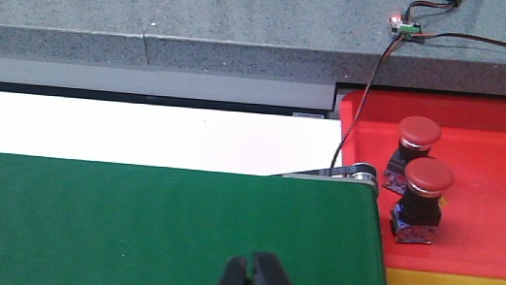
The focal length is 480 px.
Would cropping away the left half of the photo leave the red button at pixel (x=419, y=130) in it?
Yes
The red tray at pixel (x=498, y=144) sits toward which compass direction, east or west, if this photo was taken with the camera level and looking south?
West
